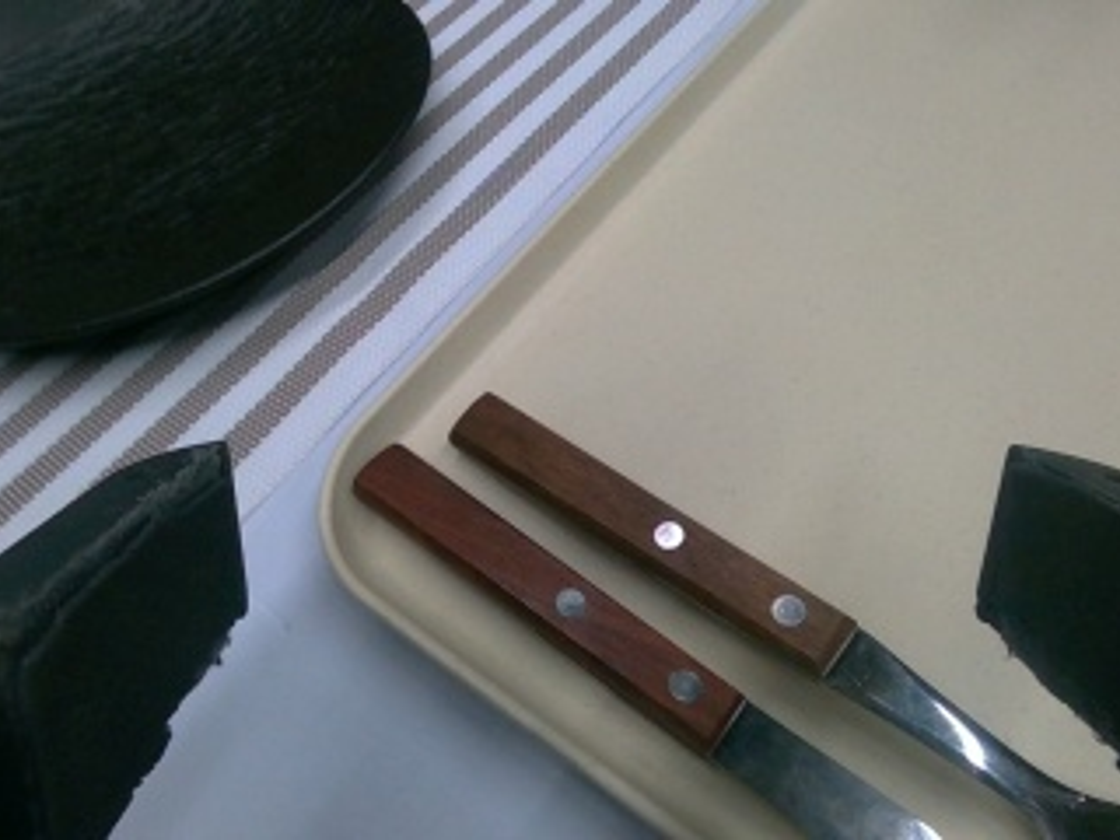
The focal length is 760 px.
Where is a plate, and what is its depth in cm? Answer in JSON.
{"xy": [148, 152], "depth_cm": 28.3}
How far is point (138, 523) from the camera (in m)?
0.07
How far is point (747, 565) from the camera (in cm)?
14.7
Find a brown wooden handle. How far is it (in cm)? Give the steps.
Location: (652, 533)
Edges: (466, 416), (840, 650)
Size in pixels = √((840 − 466)² + (650 − 416)²) = 441 px
Real size ≈ 9.5 cm
Depth = focal length × real size ÷ size in pixels = 760 × 9.5 ÷ 441 = 16.4 cm
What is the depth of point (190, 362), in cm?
22.8
